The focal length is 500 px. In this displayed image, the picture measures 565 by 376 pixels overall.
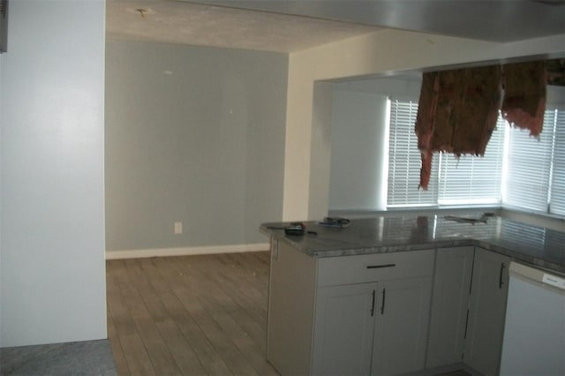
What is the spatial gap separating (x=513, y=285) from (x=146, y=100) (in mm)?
4300

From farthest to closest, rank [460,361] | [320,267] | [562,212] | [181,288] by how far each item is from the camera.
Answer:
1. [562,212]
2. [181,288]
3. [460,361]
4. [320,267]

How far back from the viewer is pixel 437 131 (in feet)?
13.0

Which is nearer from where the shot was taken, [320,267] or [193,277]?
[320,267]

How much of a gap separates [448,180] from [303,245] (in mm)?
4479

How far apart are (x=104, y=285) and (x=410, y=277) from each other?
197 cm

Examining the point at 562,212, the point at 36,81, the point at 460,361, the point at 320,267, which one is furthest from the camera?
the point at 562,212

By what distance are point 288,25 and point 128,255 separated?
3.15m

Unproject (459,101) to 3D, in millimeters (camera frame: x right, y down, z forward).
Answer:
(1370, -673, 3850)

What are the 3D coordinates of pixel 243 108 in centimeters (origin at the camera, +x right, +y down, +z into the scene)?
(-48, -98, 607)

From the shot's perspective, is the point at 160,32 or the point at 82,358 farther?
the point at 160,32

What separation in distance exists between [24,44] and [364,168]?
5.01 meters

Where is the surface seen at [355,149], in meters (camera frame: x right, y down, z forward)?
(0.89, -0.47, 6.07)

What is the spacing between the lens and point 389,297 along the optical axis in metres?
2.97

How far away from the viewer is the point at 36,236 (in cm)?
154

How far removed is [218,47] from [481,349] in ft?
14.0

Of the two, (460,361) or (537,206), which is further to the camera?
(537,206)

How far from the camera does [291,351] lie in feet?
9.84

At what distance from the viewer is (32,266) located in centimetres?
154

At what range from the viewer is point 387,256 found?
292 centimetres

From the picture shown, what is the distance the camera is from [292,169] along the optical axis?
20.3 ft

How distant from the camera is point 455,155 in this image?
12.7ft

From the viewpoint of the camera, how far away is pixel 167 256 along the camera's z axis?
19.3 ft
